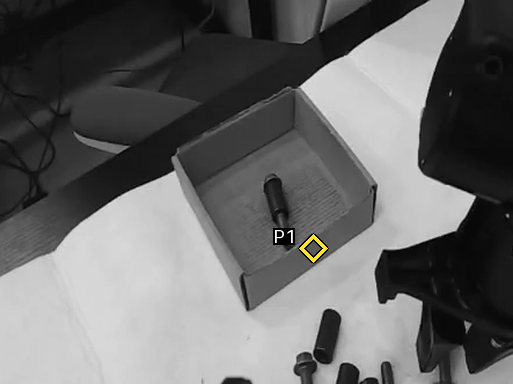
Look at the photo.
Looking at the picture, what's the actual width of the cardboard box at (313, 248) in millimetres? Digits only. 143
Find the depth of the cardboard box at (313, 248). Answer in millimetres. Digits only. 455
